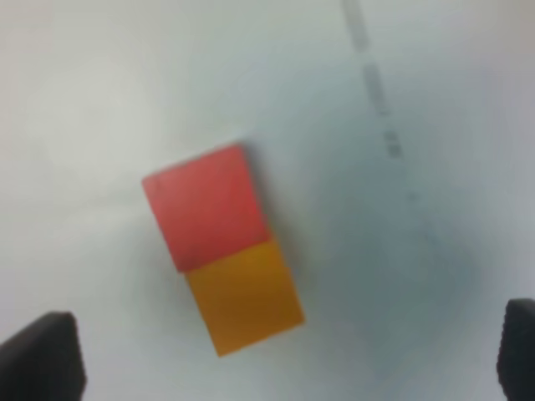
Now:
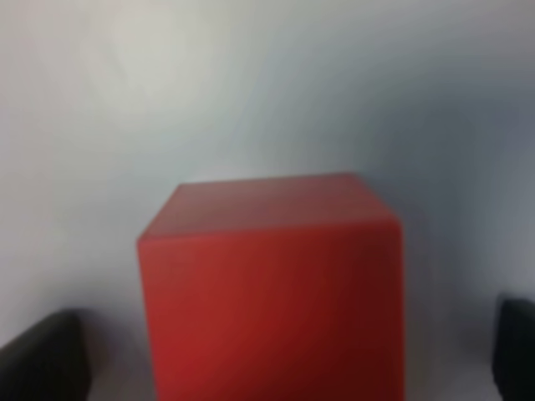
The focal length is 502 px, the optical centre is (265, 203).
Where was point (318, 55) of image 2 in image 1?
[190, 90]
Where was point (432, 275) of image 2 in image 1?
[281, 179]
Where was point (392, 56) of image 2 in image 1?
[224, 81]
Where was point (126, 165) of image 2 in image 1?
[115, 166]
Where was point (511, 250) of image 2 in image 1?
[314, 155]
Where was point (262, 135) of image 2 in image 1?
[176, 134]
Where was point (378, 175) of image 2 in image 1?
[237, 137]
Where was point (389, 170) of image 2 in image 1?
[242, 133]
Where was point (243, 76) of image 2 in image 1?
[158, 109]
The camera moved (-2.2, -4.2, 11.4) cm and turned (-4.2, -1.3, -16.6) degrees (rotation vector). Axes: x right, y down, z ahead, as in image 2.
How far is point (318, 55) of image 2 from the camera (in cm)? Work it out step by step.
In image 1: (190, 90)
Lens distortion: small
Corrected for the turn = (190, 90) rotated by (4.2, 1.3, 16.6) degrees = (241, 36)
Disparity in x = 241 − 318 = -77 px
Pixels from centre = 241 − 265 = -24 px
Depth = (focal length × move right − pixels from centre × move ahead) ÷ disparity = (502 × (-2.2) − (-24) × 11.4) ÷ (-77) = (-1104.4 − (-273.6)) ÷ (-77) = -830.8 ÷ (-77) = 10.8 cm
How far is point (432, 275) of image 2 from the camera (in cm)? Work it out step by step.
In image 1: (281, 179)
Lens distortion: small
Corrected for the turn = (281, 179) rotated by (4.2, 1.3, 16.6) degrees = (304, 150)
Disparity in x = 304 − 432 = -128 px
Pixels from centre = 304 − 265 = 39 px
Depth = (focal length × move right − pixels from centre × move ahead) ÷ disparity = (502 × (-2.2) − 39 × 11.4) ÷ (-128) = (-1104.4 − 444.6) ÷ (-128) = -1549 ÷ (-128) = 12.1 cm
